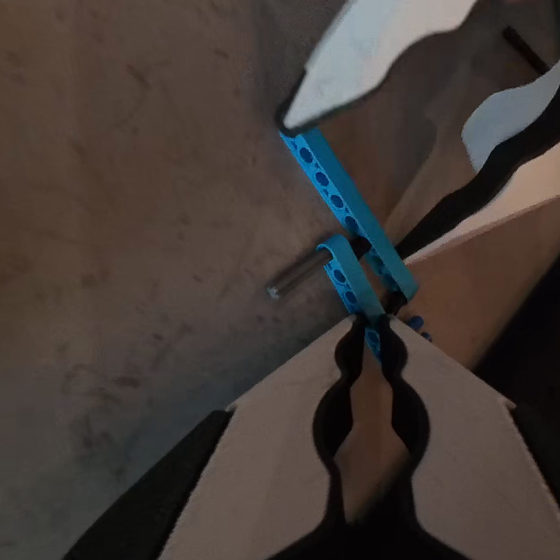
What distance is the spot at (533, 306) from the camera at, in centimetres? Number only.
21.1
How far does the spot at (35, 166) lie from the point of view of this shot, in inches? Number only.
4.5
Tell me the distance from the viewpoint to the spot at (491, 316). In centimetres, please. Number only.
19.9
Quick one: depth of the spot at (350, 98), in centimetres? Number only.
12.6
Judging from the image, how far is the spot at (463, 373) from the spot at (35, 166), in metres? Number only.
0.101
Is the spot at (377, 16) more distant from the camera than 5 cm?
Yes
